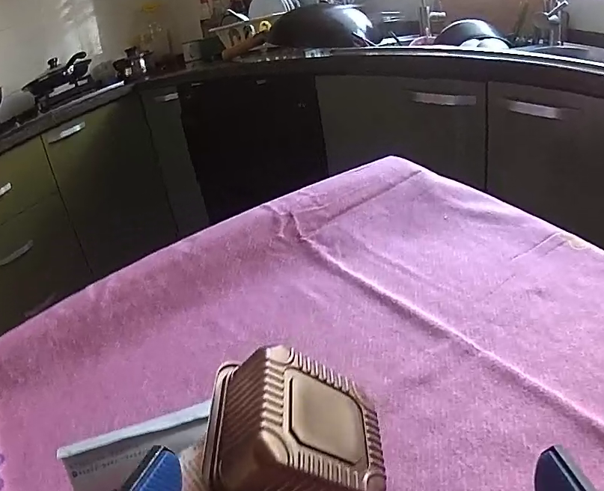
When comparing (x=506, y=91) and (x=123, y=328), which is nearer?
(x=123, y=328)

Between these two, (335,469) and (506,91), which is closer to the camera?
(335,469)

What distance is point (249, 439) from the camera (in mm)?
134

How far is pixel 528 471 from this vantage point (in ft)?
0.522

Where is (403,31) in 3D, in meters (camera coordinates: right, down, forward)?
(0.273, -0.635, 1.222)

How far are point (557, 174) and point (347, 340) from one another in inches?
24.05

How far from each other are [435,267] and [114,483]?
23.6 cm

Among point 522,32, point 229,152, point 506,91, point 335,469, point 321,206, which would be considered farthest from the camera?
point 229,152

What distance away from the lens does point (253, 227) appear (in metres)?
0.352

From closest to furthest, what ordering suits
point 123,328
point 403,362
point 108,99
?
point 403,362
point 123,328
point 108,99

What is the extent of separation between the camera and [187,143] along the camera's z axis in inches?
57.61

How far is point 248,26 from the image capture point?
1.366 m

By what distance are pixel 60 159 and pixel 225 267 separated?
4.527 ft

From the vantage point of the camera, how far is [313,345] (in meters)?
0.255

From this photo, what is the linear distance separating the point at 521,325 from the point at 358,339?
0.312ft

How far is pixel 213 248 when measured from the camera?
0.338 m

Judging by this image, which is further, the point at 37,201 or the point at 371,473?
the point at 37,201

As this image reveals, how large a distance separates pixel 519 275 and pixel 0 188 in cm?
153.9

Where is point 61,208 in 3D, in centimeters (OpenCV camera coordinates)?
(-83.8, -16.0, 145.6)

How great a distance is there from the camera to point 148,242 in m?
1.736

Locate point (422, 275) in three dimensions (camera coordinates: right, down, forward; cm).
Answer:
(8.0, 1.9, 29.8)

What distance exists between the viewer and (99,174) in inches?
60.42

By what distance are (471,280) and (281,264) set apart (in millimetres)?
134
